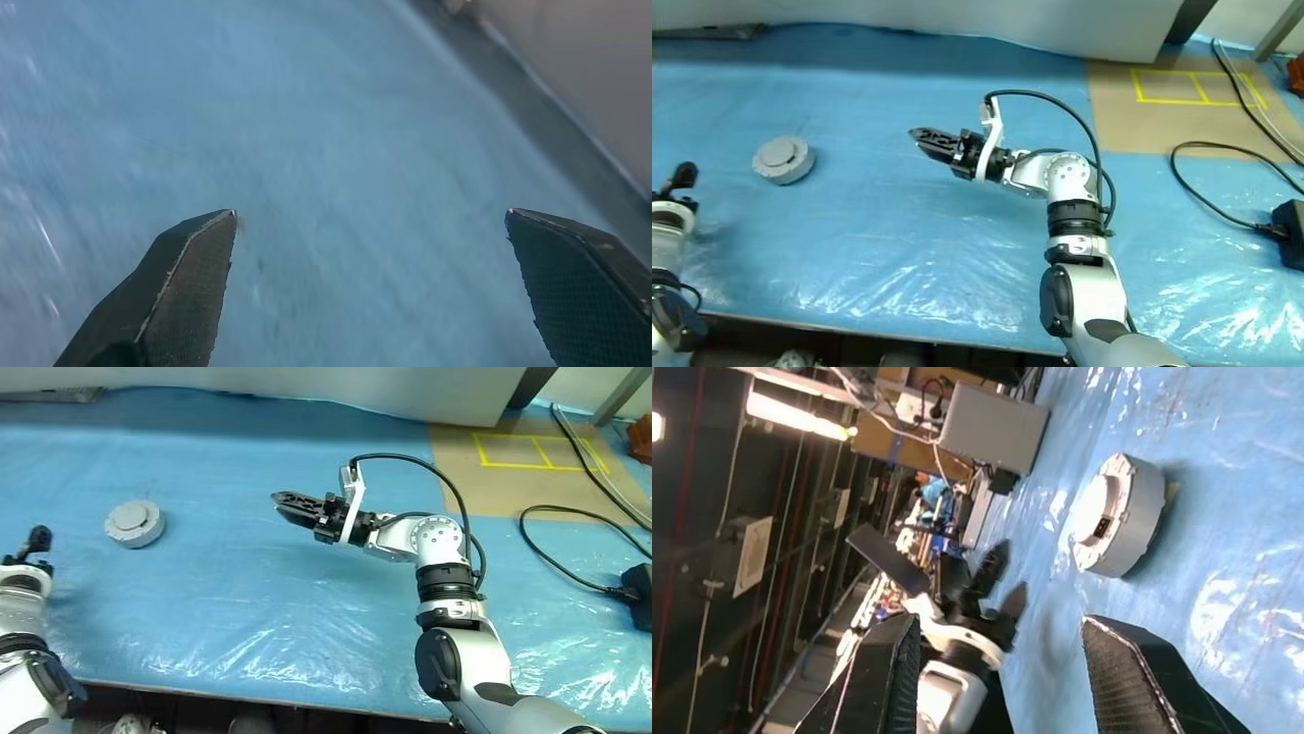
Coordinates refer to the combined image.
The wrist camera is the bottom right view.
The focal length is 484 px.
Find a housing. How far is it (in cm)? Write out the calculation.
Position in the image: (1118, 515)
Endpoints: (1095, 572), (1137, 458)
Size in the image = sqrt((1137 - 1095)**2 + (572 - 458)**2) = 121 px
Actual size ~ 8.4 cm
Depth = focal length * actual size / size in the image = 484 * 8.4 / 121 = 33.6 cm
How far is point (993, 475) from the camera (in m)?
0.965
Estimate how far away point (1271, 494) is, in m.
0.235
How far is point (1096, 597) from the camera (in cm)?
40.5
